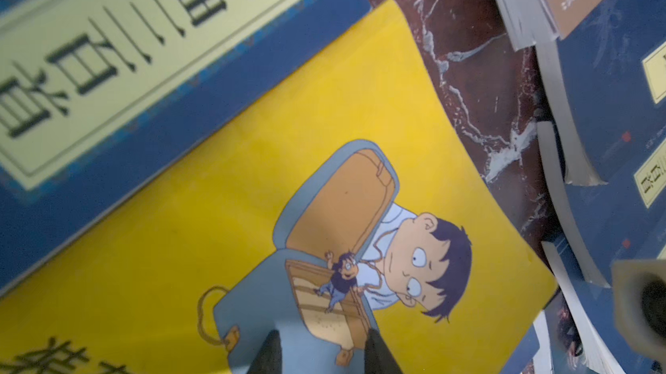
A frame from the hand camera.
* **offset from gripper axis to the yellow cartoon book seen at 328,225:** Right 2 millimeters, then up 32 millimeters
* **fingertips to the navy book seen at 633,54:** 254 millimeters
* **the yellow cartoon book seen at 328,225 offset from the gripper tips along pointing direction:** 21 millimeters
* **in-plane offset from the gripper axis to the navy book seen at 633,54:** Right 202 millimeters, then up 83 millimeters
